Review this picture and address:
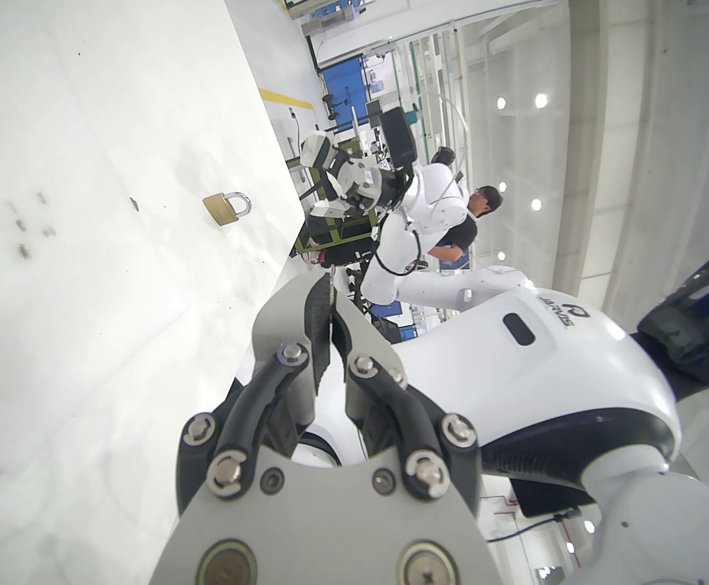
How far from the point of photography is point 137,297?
0.250 meters

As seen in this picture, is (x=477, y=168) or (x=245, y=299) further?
(x=477, y=168)

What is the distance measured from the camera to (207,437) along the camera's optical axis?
0.069 metres

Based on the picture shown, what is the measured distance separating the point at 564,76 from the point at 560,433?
519.6 cm

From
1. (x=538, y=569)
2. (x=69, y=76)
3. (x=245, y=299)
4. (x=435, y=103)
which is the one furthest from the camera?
(x=435, y=103)

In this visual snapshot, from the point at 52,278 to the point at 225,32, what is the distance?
0.644 meters

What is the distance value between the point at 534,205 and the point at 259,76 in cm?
472.5

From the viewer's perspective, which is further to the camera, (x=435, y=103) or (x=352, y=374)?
(x=435, y=103)

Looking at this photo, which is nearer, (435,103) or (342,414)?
(342,414)

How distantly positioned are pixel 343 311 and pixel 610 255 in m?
5.855

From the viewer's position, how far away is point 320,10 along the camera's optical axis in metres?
4.115

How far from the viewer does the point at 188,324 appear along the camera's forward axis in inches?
12.08

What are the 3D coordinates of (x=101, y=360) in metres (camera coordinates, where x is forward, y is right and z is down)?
(0.208, -0.192, 0.053)

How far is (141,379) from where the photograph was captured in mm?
238

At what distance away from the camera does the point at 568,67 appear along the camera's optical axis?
3179 mm

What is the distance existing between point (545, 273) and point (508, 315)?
19.020 ft

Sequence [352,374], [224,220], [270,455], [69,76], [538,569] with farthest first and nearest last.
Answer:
[538,569], [224,220], [69,76], [352,374], [270,455]

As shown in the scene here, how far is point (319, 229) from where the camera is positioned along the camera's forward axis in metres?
2.126

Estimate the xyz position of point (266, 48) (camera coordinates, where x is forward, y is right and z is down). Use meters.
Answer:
(2.681, -0.738, -2.636)

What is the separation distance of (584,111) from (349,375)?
215.44 inches

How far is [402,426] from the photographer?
70 mm

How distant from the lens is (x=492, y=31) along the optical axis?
3.799 m

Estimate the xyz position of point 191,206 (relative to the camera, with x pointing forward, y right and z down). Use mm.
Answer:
(352, -194, -120)
